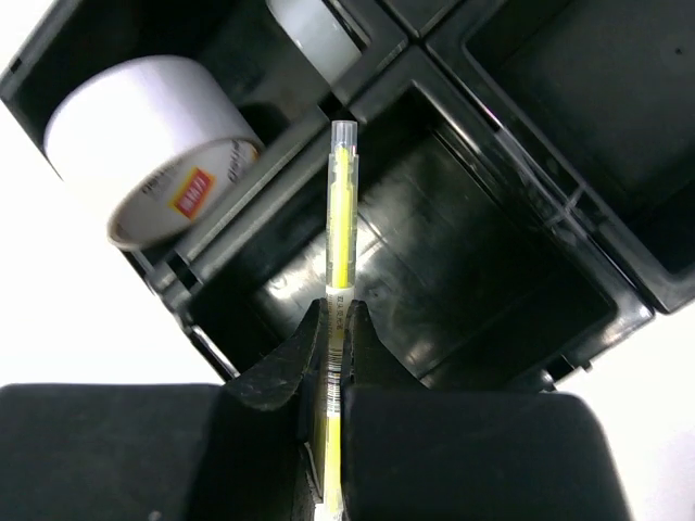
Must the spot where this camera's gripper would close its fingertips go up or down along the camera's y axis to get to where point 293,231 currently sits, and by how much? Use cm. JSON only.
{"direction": "up", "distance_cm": 3.1}

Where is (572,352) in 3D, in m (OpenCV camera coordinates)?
(0.071, 0.031, 0.140)

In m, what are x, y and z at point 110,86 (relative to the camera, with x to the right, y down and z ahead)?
(-0.099, -0.068, 0.168)

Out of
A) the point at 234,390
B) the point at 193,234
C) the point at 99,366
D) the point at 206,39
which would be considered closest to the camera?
the point at 234,390

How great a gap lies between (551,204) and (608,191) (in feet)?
0.277

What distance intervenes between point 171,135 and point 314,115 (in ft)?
0.198

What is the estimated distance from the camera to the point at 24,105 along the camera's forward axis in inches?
7.63

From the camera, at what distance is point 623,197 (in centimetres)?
19.8

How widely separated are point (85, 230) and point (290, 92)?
166mm

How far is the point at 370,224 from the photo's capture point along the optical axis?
0.754ft

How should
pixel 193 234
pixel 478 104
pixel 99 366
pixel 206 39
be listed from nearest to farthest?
pixel 478 104
pixel 193 234
pixel 206 39
pixel 99 366

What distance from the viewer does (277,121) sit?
0.774 feet

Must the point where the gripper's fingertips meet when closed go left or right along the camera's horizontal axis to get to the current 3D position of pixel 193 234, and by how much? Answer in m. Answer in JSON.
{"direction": "left", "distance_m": 0.059}

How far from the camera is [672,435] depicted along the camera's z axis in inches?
8.18

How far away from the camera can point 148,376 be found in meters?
0.279

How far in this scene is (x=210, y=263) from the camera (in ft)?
0.558

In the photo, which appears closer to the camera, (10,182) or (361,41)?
(361,41)

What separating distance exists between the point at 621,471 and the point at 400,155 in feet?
0.648

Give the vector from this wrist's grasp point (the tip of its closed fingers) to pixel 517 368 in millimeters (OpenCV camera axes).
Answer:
(64, 21, 5)

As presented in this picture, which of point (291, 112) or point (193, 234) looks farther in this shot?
point (291, 112)

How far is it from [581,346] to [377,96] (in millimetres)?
109

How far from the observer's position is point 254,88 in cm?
23.7

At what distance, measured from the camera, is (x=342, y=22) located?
0.168 meters

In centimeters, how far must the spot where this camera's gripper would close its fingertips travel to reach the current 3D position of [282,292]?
10.4

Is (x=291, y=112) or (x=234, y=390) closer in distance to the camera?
(x=234, y=390)

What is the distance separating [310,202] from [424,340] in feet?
0.327

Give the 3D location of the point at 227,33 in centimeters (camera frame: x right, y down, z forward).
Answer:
(-7.2, -12.5, 23.6)
